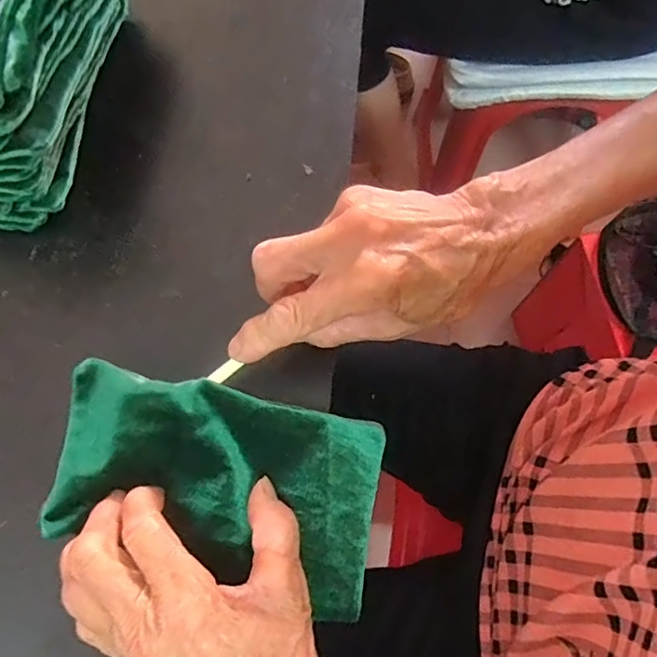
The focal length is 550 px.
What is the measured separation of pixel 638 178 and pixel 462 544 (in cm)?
35.2

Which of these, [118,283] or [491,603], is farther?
[491,603]

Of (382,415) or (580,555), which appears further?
(382,415)

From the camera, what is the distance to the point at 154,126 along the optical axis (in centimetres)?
35.6

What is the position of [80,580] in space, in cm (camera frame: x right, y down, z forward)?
(-10.5, 10.7, 23.3)

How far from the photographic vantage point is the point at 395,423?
525 millimetres

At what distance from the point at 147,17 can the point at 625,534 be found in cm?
45.5

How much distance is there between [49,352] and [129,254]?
0.073m

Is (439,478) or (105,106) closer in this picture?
(105,106)

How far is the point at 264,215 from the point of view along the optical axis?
1.089 ft

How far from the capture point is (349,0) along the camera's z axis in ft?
1.250

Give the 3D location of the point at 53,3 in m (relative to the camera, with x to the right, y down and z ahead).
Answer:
(-0.146, -0.173, 0.291)

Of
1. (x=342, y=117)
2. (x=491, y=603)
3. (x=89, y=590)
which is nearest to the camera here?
(x=89, y=590)

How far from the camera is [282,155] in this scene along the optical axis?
347 millimetres

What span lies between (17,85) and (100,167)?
0.267ft

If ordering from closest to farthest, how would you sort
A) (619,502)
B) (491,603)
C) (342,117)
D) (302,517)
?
1. (302,517)
2. (619,502)
3. (342,117)
4. (491,603)

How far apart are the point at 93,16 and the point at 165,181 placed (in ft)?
0.319

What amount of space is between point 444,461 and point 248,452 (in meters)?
0.285

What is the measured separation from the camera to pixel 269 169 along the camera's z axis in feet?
1.135

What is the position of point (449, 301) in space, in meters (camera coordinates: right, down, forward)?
(0.058, -0.013, 0.260)

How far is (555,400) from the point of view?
0.429m

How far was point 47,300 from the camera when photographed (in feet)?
1.070

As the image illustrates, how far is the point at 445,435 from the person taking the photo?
51.9 cm
